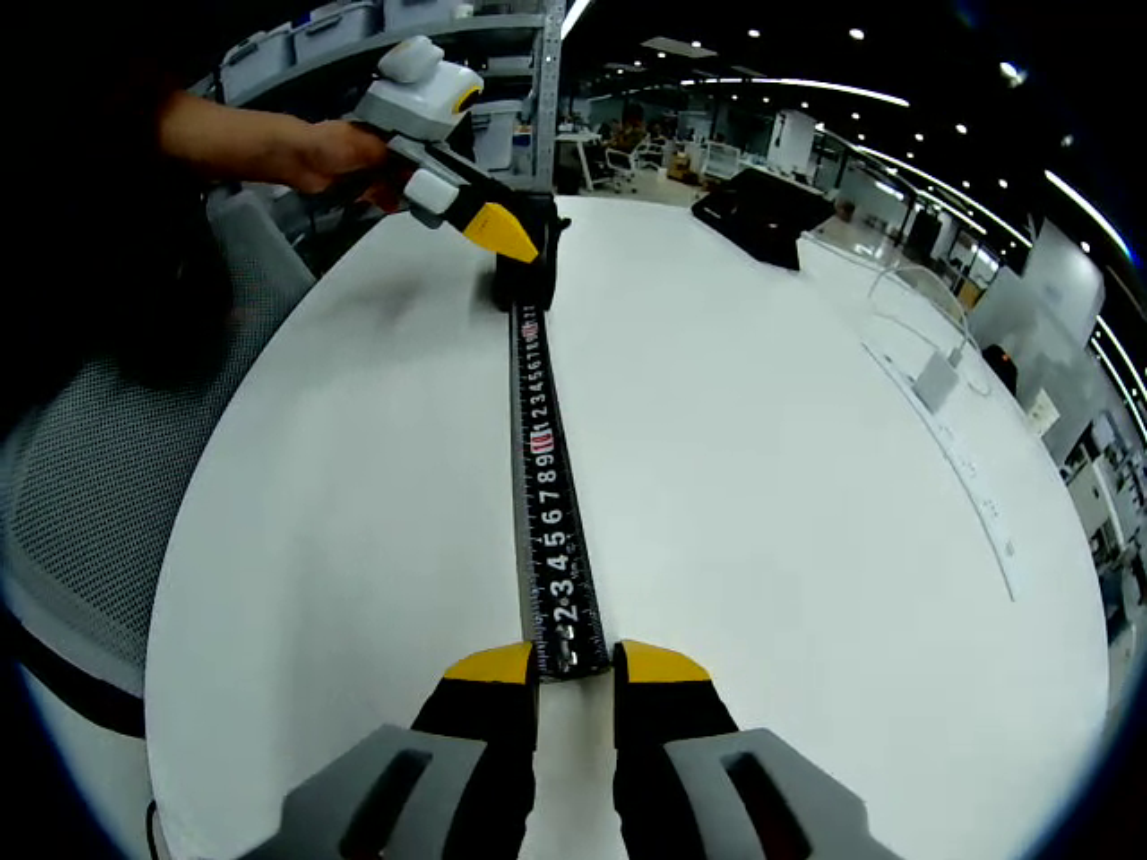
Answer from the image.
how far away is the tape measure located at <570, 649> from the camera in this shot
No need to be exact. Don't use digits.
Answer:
four inches
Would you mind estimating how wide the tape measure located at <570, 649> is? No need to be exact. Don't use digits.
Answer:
one inch
